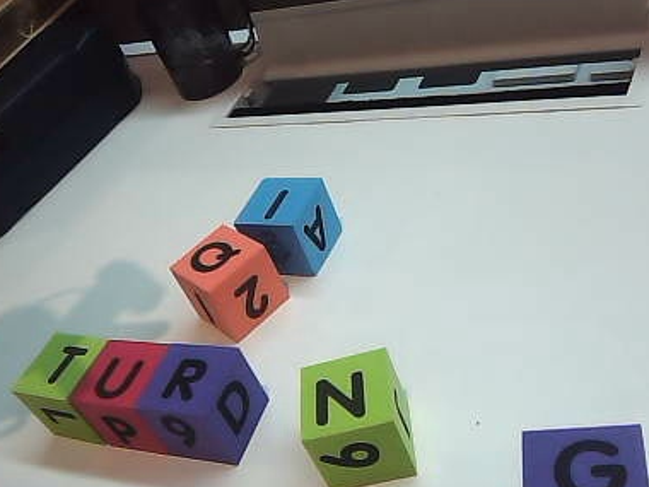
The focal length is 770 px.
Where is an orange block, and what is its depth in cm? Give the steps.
Pixel: (229, 281)
Edge pixels: (200, 243), (264, 319)
Span in the image = sqrt((264 - 200)**2 + (319 - 243)**2) = 99 px
Actual span ~ 6.9 cm
Distance from the camera = focal length * actual span / span in the image = 770 * 6.9 / 99 = 53.7 cm
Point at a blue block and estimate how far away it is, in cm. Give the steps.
Pixel: (287, 214)
Edge pixels: (259, 184), (328, 253)
Span in the image = sqrt((328 - 259)**2 + (253 - 184)**2) = 98 px
Actual span ~ 7.1 cm
Distance from the camera = focal length * actual span / span in the image = 770 * 7.1 / 98 = 55.8 cm
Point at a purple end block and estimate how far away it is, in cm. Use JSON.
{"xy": [586, 477], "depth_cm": 33.0}
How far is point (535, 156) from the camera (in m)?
0.567
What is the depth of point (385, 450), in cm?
40.2
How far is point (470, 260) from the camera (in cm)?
51.6
